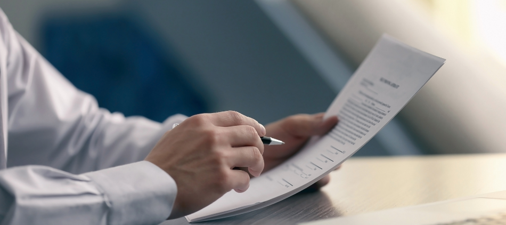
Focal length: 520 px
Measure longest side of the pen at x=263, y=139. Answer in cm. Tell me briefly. About 13.0 cm.
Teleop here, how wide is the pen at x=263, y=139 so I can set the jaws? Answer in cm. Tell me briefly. 0.9 cm, roughly.
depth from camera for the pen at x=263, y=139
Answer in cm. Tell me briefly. The depth is 59.2 cm.
